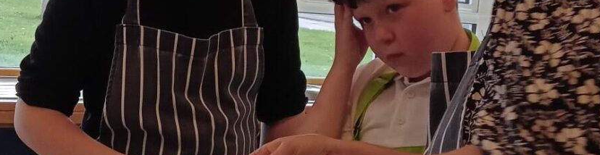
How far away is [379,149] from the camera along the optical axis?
4.65 ft

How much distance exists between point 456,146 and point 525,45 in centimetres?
32

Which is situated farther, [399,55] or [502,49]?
[399,55]

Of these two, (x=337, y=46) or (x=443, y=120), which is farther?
(x=337, y=46)

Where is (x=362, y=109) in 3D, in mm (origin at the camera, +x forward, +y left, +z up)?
(1647, -106, -53)

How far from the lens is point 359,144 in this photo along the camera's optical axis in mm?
1413

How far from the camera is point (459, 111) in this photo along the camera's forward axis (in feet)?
3.36

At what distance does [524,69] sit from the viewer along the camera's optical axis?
2.27 feet

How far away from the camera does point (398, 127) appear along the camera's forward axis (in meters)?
1.55

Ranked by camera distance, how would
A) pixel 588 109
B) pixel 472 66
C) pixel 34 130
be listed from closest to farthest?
pixel 588 109
pixel 472 66
pixel 34 130

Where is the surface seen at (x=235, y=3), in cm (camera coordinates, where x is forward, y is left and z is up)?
(157, 11, 12)

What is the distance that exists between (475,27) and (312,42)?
0.76 m

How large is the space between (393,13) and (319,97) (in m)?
0.22

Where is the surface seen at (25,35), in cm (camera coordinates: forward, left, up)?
(331, 95, 15)

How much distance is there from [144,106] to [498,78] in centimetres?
90

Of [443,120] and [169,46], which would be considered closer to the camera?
[443,120]

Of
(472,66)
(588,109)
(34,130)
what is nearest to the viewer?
(588,109)

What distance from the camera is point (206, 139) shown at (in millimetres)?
1561

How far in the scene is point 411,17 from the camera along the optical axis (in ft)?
4.94

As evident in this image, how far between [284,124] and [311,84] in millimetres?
1900

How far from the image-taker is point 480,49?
975mm

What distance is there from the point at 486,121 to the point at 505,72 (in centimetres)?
4

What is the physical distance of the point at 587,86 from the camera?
2.20 feet
